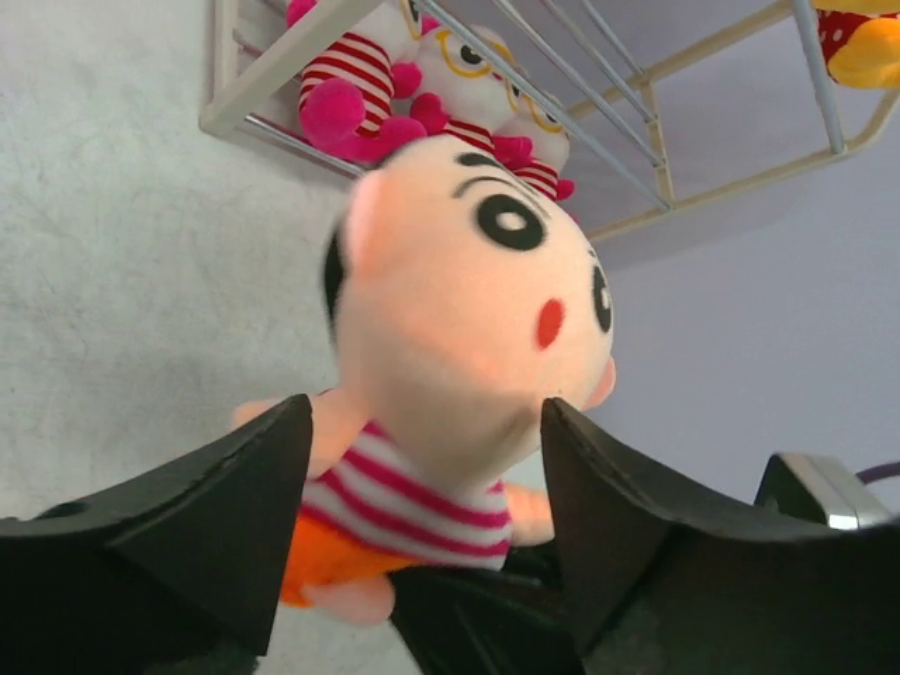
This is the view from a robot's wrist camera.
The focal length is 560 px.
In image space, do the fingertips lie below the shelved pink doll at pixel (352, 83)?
Yep.
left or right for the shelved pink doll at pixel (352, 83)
Left.
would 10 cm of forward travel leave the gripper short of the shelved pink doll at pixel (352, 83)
Yep.
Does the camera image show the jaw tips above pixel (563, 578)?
Yep.
